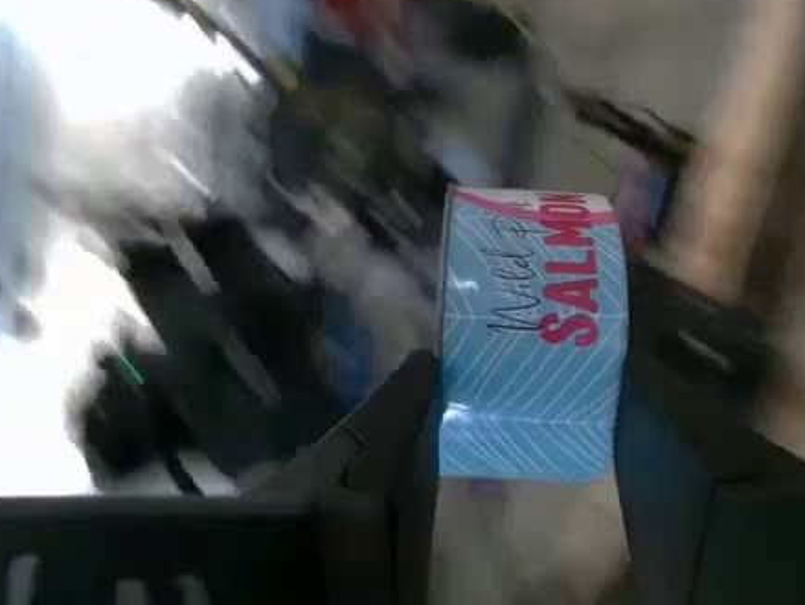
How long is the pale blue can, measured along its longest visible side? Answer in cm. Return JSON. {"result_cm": 5.6}
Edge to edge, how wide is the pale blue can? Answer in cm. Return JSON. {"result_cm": 3.2}
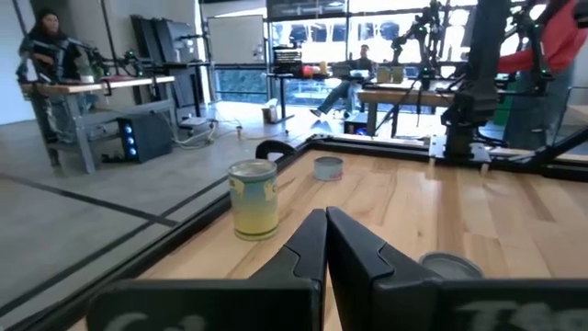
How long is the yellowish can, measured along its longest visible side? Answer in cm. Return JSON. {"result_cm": 11.4}
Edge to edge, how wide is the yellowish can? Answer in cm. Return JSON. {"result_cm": 6.5}
